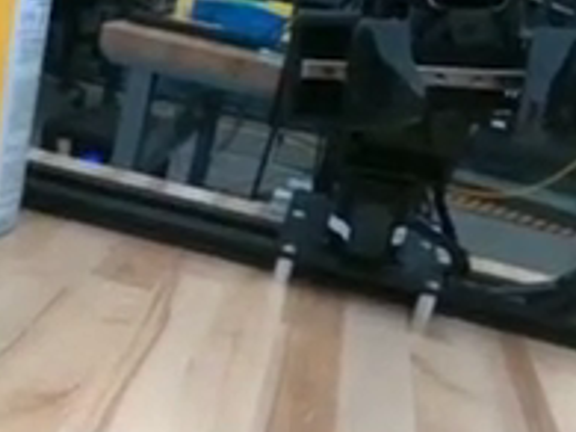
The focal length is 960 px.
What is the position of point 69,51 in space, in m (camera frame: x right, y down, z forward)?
(-0.972, -0.729, 4.273)

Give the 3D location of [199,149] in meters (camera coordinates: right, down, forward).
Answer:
(-0.282, -0.203, 3.026)

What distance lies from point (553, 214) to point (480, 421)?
424.0cm

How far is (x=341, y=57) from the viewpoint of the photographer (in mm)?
591

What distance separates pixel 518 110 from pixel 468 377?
0.574 feet

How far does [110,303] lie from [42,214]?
0.171 metres

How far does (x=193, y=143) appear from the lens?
304.4cm

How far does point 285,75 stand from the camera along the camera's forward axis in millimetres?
596

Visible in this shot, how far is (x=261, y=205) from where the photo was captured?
0.898 meters

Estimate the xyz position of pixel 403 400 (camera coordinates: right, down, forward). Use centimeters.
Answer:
(6.7, 11.1, 58.9)

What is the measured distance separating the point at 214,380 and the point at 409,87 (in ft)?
0.651

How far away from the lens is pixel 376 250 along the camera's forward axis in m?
0.752

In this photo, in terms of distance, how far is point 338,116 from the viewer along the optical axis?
1.972 ft

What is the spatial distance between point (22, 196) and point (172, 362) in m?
0.267

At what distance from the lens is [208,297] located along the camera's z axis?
26.45 inches

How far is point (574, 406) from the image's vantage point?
64.9 centimetres

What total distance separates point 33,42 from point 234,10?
1621 millimetres

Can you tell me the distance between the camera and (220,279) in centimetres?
71.1
